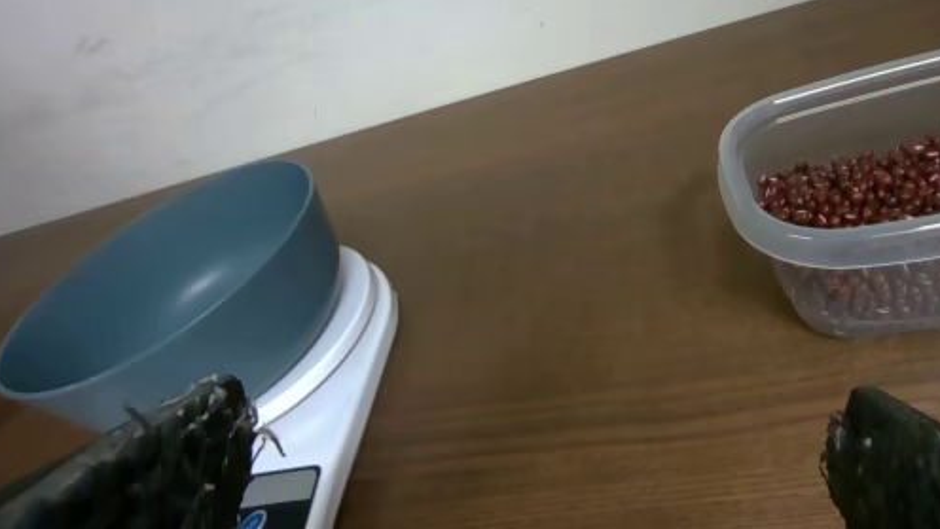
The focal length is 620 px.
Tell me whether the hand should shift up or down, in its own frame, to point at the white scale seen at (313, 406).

Go down.

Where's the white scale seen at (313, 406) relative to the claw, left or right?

Left!

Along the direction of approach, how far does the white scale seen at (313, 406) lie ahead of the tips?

Around 6.3 in forward.

